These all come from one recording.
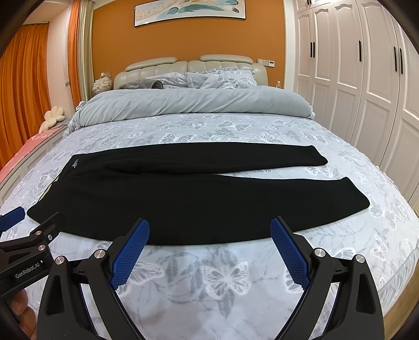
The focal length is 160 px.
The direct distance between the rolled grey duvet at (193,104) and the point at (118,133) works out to 45.6 cm.
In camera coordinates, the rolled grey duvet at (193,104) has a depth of 88.3 cm.
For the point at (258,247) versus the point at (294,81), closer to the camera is the point at (258,247).
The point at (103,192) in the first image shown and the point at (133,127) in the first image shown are 52.9 cm apart.
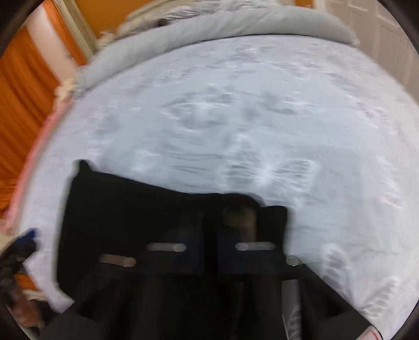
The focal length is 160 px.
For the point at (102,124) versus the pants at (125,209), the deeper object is the point at (102,124).
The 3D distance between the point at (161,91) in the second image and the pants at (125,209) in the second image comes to 30.4 cm.
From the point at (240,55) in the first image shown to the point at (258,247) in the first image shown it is 221.1 cm.
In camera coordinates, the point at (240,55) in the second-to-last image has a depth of 164.6 cm.
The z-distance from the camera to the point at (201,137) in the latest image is 23.1 cm.
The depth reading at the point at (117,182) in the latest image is 20.6 cm.
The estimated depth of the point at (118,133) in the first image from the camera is 69.0 cm.
